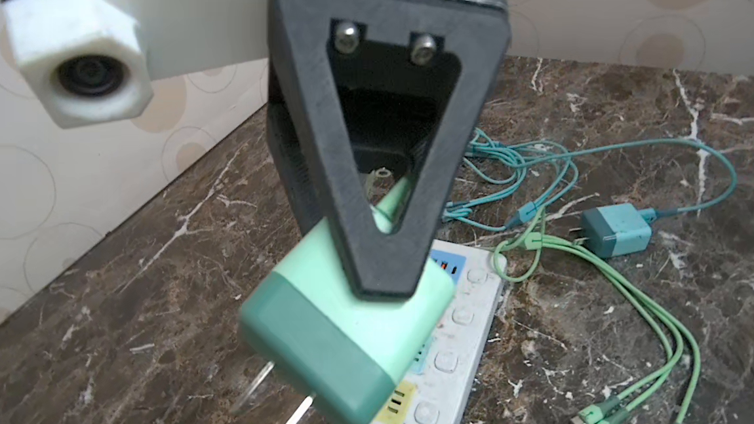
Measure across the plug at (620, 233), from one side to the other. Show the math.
Real span ≈ 4.3 cm
Edges: (616, 204), (624, 254)
Span in pixels = √((624 − 616)² + (254 − 204)²) = 51 px
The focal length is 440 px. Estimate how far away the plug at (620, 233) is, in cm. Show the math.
Depth = focal length × real span / span in pixels = 440 × 4.3 / 51 = 37.1 cm
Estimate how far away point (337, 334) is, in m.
0.105
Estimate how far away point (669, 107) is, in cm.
52.7
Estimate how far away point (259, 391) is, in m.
0.383
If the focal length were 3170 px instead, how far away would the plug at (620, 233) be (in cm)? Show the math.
Depth = focal length × real span / span in pixels = 3170 × 4.3 / 51 = 267.3 cm
